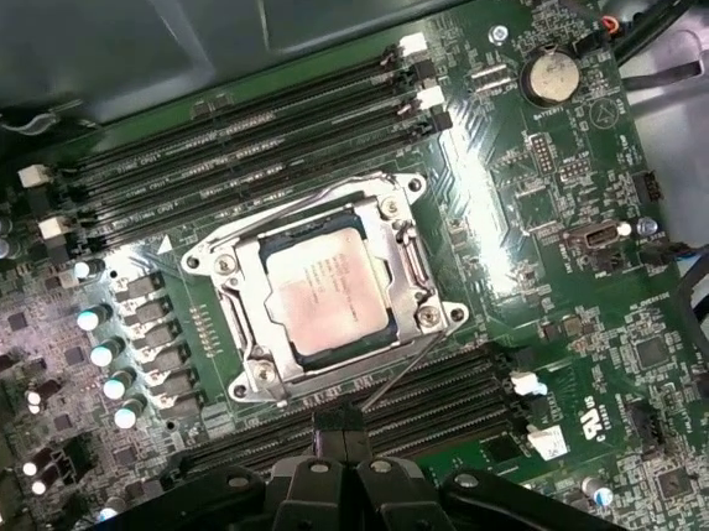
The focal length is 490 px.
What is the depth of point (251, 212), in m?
0.20
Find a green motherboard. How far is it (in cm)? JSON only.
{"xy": [468, 129], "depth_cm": 19.9}
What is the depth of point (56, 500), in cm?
19.8
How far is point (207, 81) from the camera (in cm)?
19.0
